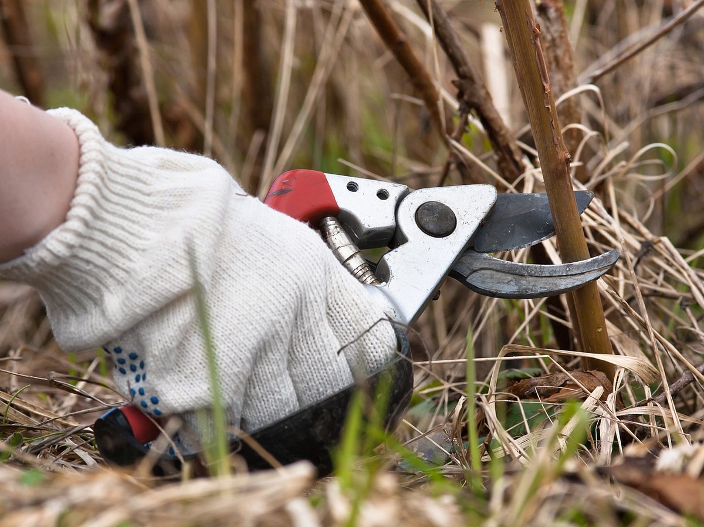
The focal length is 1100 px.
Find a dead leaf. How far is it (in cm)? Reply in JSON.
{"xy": [562, 385], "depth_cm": 41.4}
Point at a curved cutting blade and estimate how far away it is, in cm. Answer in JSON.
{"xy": [527, 274], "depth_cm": 38.7}
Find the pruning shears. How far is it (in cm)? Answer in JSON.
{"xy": [393, 279], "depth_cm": 38.5}
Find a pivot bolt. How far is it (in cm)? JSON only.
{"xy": [436, 219], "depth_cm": 39.5}
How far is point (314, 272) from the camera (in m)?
0.355
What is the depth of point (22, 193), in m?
0.326
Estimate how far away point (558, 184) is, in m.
0.377
